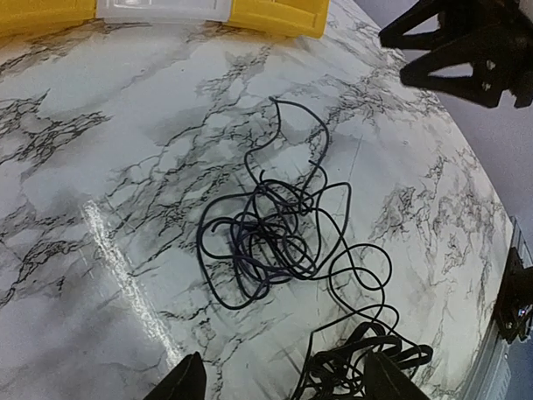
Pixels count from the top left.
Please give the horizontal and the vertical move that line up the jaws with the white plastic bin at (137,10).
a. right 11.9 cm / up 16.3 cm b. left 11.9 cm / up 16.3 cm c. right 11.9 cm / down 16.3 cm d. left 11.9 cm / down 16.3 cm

b

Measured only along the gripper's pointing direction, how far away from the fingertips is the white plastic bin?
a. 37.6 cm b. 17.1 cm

b

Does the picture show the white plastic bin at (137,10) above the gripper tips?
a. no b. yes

b

